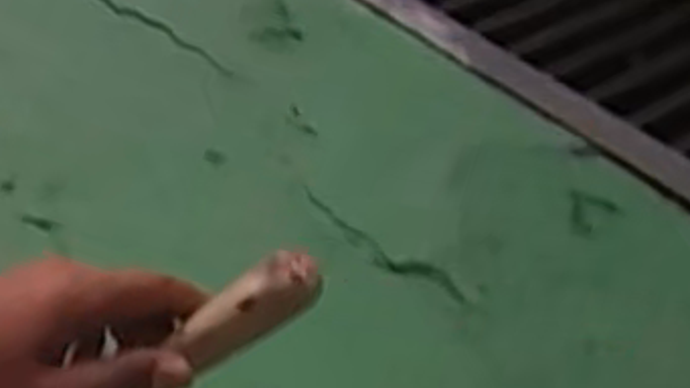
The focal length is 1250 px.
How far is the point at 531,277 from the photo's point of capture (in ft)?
2.833

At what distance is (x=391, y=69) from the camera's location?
1.099 m

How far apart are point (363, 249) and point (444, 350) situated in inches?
4.66

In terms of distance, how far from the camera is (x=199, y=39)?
113.9cm

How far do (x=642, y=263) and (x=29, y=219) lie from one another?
17.02 inches

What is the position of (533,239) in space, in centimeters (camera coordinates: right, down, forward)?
(13.4, 3.3, 89.7)

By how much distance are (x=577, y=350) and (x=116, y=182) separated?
1.291 ft

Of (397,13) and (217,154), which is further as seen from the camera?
(397,13)

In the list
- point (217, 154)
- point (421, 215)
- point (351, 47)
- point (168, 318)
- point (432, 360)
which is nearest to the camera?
point (168, 318)

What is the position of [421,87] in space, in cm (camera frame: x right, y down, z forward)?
(6.5, -8.9, 107.0)

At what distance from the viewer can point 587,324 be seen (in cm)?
82.6

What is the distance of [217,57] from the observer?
112.2 cm

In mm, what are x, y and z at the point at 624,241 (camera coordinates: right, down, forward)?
(204, 35, 923)

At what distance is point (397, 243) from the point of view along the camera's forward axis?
0.887m

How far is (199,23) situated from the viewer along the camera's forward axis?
45.39 inches

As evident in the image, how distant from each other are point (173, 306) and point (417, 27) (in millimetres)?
683

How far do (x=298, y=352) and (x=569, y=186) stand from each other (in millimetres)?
290

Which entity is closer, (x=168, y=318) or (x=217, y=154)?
(x=168, y=318)

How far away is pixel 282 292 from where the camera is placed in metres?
0.488

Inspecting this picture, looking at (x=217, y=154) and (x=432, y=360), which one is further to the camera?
(x=217, y=154)

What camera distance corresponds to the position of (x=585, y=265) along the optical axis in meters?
0.889

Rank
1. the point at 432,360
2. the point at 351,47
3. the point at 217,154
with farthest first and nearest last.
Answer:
the point at 351,47, the point at 217,154, the point at 432,360

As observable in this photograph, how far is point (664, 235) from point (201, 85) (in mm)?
397
